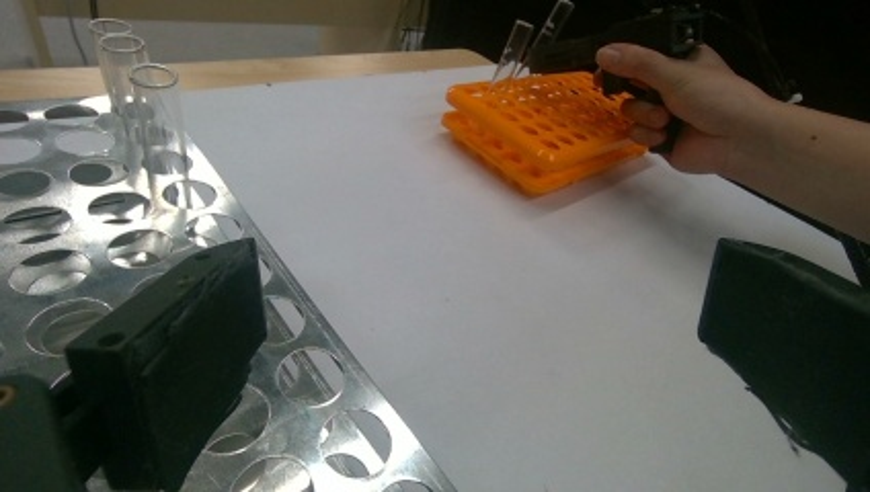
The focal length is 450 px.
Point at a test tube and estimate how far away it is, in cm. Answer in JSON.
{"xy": [122, 46], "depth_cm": 17.7}
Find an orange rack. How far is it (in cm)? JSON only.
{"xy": [538, 124], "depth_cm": 38.3}
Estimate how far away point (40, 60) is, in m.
1.210
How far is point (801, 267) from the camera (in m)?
0.074
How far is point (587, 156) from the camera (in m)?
0.376
